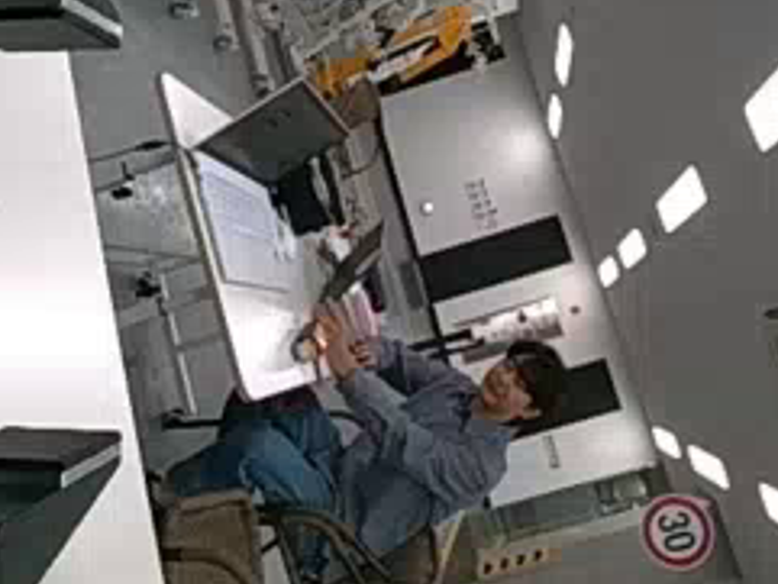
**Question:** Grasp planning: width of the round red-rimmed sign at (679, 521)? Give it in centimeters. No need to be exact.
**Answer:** 45 cm

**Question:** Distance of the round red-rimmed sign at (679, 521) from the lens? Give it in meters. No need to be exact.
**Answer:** 4.41 m

